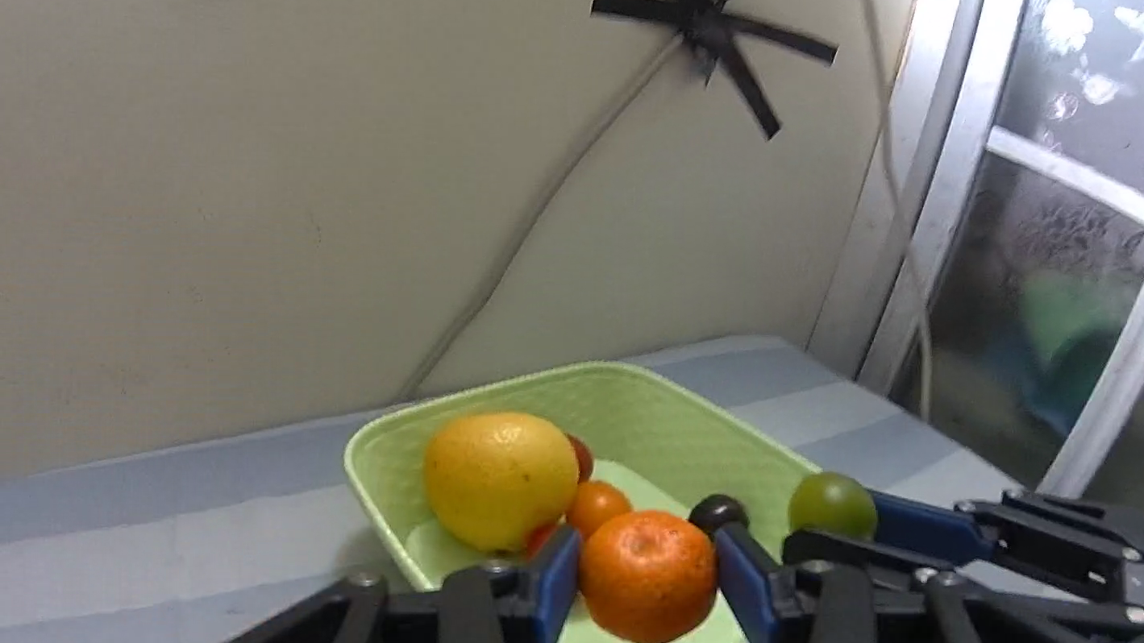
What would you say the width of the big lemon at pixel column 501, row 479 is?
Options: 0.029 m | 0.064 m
0.064 m
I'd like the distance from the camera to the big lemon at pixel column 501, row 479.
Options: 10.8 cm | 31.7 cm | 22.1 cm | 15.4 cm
22.1 cm
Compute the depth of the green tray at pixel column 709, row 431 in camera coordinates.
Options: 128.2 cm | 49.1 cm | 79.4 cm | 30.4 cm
30.4 cm
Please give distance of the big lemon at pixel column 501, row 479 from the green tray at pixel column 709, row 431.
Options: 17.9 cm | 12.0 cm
12.0 cm
